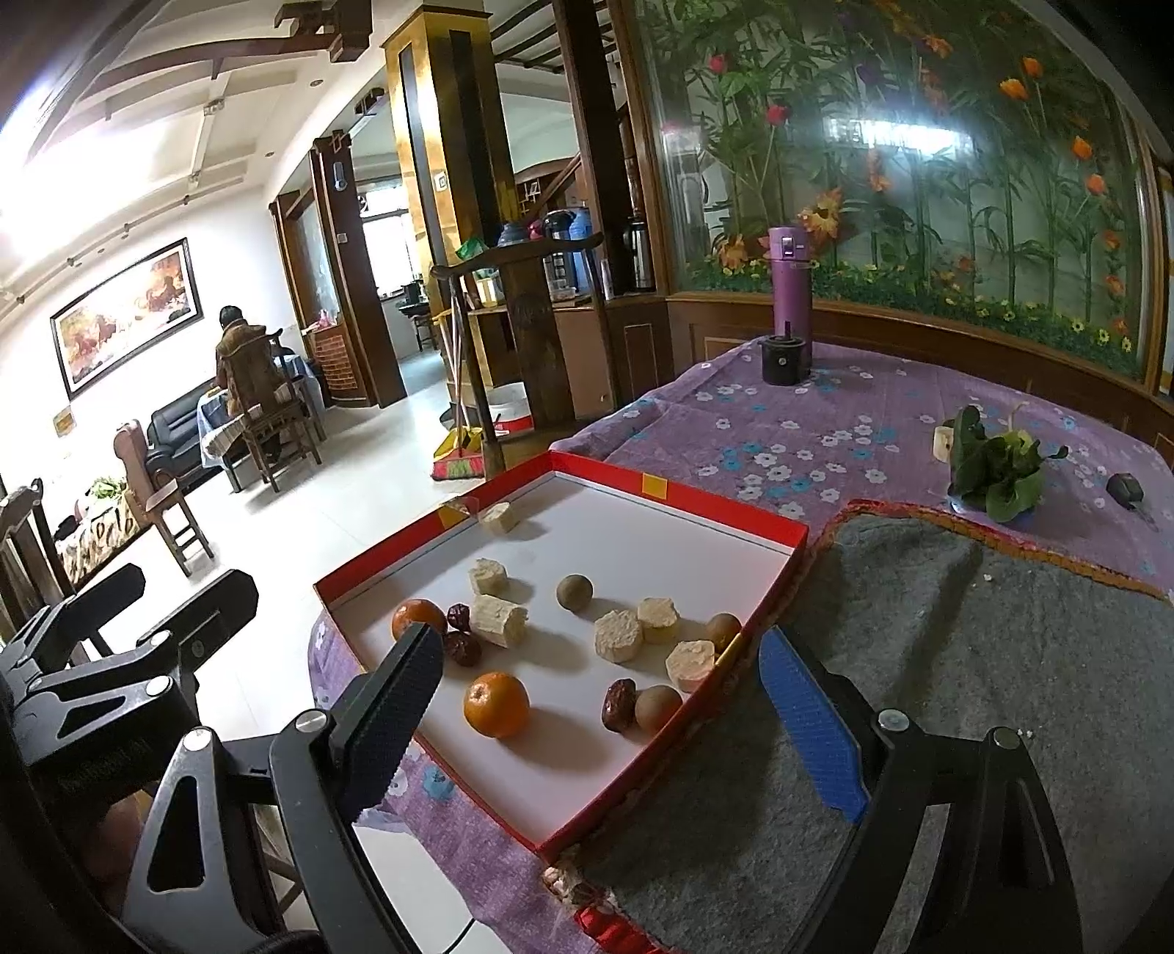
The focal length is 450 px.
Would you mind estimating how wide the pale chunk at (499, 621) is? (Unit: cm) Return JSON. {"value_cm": 3.5}
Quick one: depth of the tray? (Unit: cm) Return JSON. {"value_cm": 34.6}
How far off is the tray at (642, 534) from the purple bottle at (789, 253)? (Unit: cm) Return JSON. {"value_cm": 49.8}
